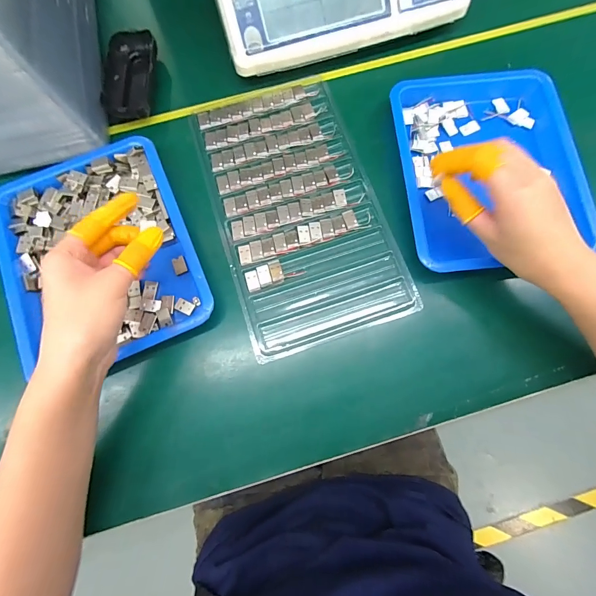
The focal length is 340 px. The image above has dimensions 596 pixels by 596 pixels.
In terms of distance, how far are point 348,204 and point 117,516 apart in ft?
1.15

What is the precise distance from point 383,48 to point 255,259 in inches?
11.54

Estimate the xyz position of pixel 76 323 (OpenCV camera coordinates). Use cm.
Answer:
(-14.8, 1.7, 22.8)

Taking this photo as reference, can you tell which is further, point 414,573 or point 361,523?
point 361,523

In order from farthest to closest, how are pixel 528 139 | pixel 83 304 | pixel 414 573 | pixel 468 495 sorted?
1. pixel 468 495
2. pixel 528 139
3. pixel 414 573
4. pixel 83 304

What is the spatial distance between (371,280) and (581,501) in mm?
1138

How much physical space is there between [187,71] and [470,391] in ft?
1.58

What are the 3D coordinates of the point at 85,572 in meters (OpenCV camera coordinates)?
(-0.458, 0.590, 0.756)

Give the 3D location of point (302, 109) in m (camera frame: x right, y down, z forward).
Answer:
(0.005, -0.212, 0.369)

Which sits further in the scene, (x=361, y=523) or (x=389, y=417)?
(x=361, y=523)

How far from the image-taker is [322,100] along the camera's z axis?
0.37 meters

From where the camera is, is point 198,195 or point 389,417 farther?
point 198,195

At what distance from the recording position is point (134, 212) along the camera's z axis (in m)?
0.34

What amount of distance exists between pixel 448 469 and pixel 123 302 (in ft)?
1.50

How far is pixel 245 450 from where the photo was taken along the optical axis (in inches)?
12.17

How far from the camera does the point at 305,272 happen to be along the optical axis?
0.33 metres

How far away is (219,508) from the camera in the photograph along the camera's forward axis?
0.43 m

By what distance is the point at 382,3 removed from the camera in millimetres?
352

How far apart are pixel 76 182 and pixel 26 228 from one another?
6.7 centimetres

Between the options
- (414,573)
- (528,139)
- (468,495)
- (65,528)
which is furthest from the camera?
(468,495)

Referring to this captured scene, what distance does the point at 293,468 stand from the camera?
0.30 m

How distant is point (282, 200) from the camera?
13.61 inches

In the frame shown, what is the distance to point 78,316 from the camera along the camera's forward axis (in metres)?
0.23
